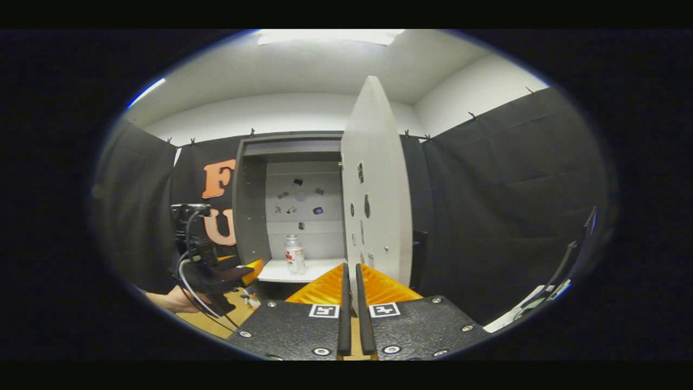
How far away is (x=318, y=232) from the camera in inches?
36.85

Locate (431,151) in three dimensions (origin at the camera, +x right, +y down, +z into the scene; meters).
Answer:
(0.697, -0.448, 1.270)

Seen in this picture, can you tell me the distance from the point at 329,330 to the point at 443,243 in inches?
52.92

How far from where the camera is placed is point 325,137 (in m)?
0.637

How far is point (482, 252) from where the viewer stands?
0.827 metres

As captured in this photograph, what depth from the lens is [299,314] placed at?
0.196 ft

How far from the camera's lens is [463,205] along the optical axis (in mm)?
1013

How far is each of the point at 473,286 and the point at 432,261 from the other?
17.04 inches

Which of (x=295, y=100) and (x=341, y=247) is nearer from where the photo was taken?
(x=341, y=247)

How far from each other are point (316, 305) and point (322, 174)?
0.923 m

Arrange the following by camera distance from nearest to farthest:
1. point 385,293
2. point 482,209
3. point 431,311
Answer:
point 431,311
point 385,293
point 482,209

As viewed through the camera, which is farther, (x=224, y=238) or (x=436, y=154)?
(x=436, y=154)

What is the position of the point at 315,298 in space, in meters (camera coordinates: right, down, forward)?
(-0.018, 0.063, 0.080)

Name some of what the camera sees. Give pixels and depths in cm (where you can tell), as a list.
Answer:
- cabinet [254,206]: 68.1 cm
- door [376,189]

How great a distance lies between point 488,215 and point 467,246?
0.952 ft

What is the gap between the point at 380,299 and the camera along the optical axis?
0.267ft

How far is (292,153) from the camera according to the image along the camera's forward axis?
2.108 ft

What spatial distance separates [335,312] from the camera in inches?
2.53
